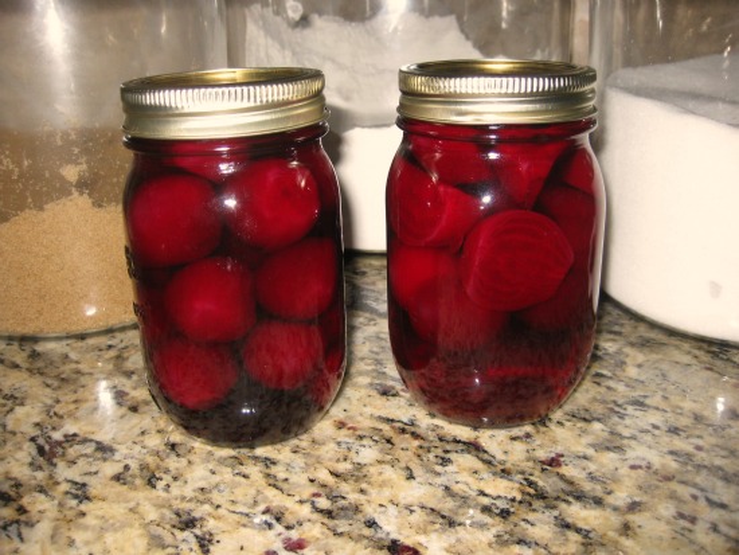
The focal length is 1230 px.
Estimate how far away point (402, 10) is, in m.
0.573
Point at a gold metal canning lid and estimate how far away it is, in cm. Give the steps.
Position in the image: (223, 102)
Edges: (124, 110), (323, 94)
Span in the image = √((323 − 124)² + (110 − 94)²) = 200 px
Physical span ≈ 7.0 cm
Depth = focal length × physical span / span in the image = 1230 × 7.0 / 200 = 43.0 cm
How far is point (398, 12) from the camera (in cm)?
57.4
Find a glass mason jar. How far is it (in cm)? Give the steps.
Position in the image: (237, 250)
Edges: (218, 70), (253, 444)
Span in the image = √((253 − 218)² + (444 − 70)²) = 376 px
Physical span ≈ 13.6 cm
Depth = focal length × physical span / span in the image = 1230 × 13.6 / 376 = 44.5 cm
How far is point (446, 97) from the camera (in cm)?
43.7
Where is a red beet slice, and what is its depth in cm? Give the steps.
Position in the image: (515, 260)
Edges: (462, 281), (566, 238)
Span in the image = √((566 − 462)² + (281 − 238)²) = 113 px
Physical span ≈ 4.0 cm
Depth = focal length × physical span / span in the image = 1230 × 4.0 / 113 = 43.5 cm
